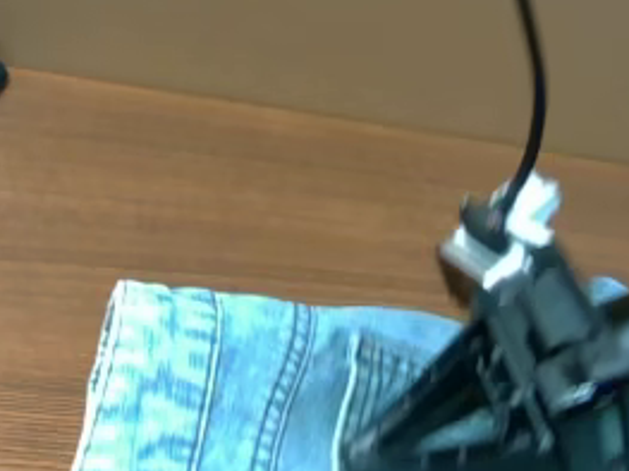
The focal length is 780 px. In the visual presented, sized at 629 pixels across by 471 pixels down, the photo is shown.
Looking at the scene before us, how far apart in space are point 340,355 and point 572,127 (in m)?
0.423

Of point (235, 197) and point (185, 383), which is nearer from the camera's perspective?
point (185, 383)

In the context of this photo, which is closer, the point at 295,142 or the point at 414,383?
the point at 414,383

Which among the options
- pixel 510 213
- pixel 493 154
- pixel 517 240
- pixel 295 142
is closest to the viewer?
pixel 517 240

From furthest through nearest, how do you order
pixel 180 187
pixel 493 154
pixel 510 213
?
pixel 493 154 → pixel 180 187 → pixel 510 213

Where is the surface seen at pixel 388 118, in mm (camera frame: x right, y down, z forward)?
(61, -97, 635)

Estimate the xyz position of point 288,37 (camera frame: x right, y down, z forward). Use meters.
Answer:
(-0.020, -0.151, 0.582)

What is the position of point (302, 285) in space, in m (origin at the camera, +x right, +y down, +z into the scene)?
(-0.007, 0.027, 0.429)

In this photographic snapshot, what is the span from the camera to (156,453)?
0.259 metres

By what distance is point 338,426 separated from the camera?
303mm

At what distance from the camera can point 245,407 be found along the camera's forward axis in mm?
284

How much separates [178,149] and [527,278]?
0.314 metres

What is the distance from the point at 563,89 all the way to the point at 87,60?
380mm

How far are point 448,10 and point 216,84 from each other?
0.186 meters

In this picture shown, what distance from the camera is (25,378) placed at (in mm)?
327

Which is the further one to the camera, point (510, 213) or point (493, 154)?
point (493, 154)

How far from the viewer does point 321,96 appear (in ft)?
2.023

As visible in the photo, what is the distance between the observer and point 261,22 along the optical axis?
0.573 m

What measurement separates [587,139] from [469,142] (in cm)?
10.6

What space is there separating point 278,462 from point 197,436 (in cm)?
3.2

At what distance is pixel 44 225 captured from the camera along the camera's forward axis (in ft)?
1.375

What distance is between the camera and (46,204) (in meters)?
0.437

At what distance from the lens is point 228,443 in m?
0.274
